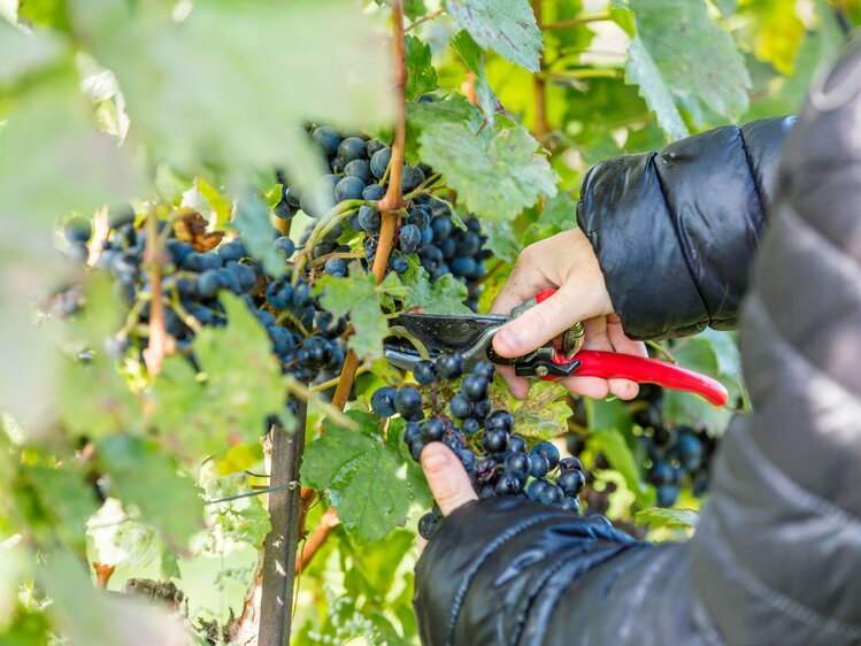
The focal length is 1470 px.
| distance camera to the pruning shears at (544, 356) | 93.8 cm |
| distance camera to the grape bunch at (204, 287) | 75.5 cm |
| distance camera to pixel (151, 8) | 62.6 cm |
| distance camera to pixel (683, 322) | 97.3 cm |
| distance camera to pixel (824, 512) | 70.3 cm |
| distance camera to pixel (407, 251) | 90.5 cm |
